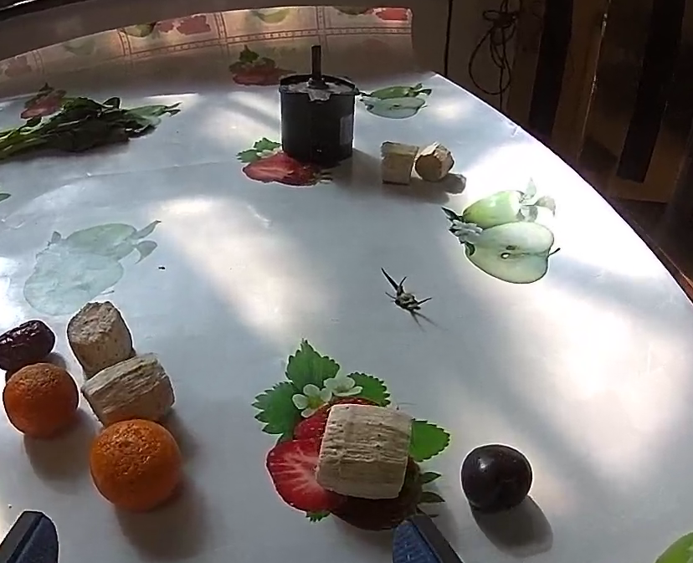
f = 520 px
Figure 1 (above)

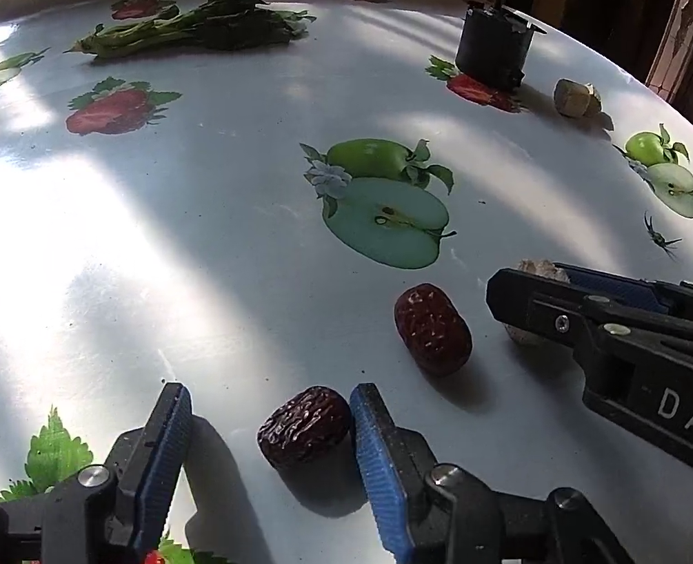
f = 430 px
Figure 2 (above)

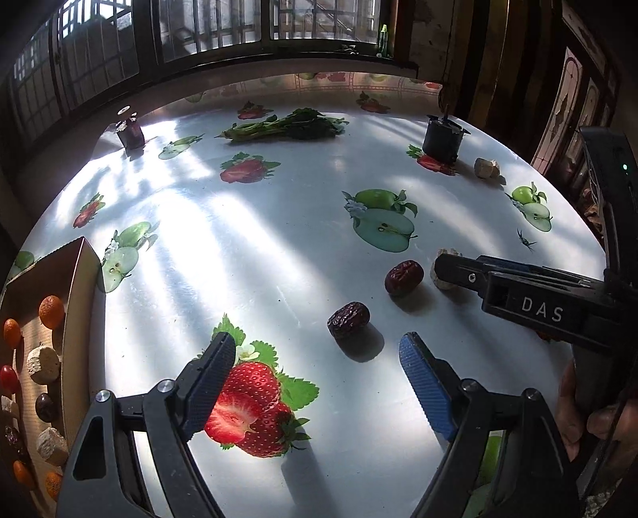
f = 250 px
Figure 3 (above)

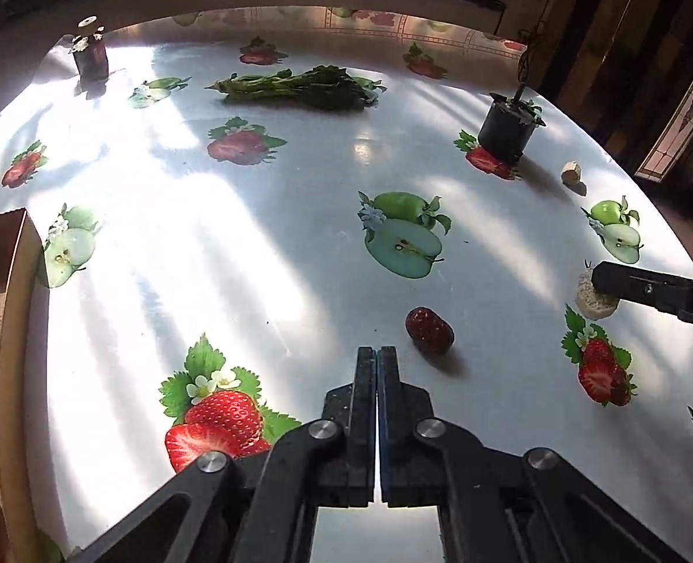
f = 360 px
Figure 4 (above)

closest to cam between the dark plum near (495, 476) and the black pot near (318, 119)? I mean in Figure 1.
The dark plum.

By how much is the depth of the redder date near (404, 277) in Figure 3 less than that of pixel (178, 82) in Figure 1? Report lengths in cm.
40.9 cm.

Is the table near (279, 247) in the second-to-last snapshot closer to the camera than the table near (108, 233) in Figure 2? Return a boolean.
False

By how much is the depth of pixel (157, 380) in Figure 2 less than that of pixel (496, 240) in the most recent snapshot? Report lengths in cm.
15.7 cm.

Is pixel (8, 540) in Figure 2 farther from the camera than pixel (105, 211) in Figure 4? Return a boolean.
False

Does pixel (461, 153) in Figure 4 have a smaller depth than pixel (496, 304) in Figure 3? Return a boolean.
False

